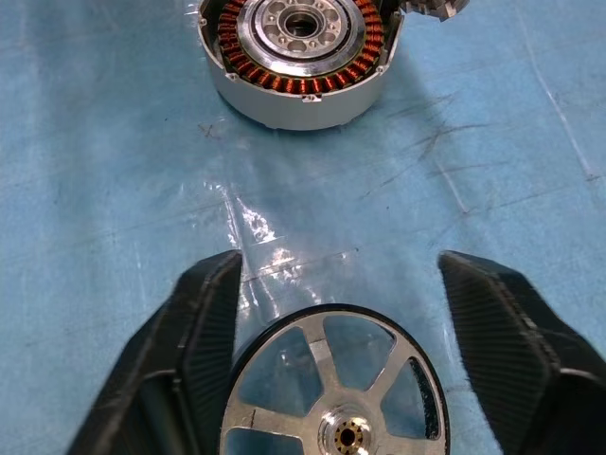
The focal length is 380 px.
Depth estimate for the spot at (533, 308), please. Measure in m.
0.070 meters
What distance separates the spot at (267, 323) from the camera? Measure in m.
0.155 meters
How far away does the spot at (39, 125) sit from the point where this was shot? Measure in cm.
17.8 centimeters
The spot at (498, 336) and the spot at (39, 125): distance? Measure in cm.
20.8 centimeters
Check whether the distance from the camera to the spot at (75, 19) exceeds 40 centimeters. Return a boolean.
False
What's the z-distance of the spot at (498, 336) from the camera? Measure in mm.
75 millimeters
